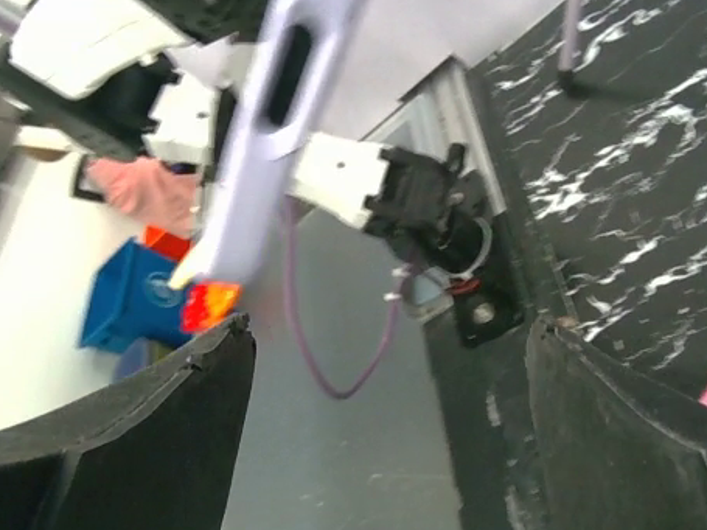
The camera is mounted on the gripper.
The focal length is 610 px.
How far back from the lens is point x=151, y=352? Somewhere near 229.5 centimeters.
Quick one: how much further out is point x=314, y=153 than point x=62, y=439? It's 44.5 centimeters deeper.
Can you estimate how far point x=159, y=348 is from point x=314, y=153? ~198.0 centimeters
